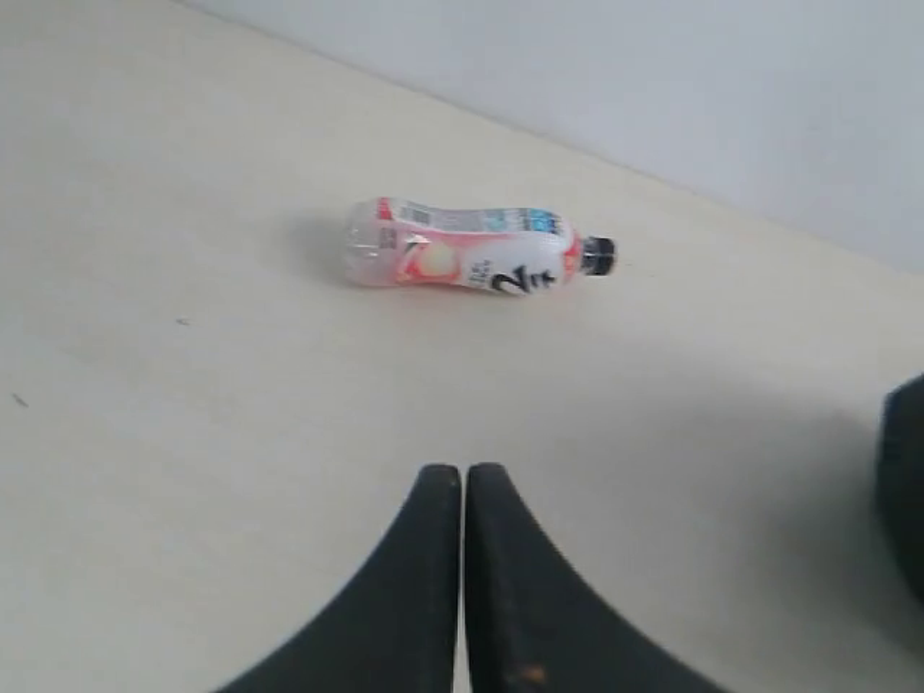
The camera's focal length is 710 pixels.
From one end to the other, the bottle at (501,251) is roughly 20.7 cm.
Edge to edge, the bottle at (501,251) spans 5.8 cm.
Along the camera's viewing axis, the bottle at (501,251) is 52.1 cm out.
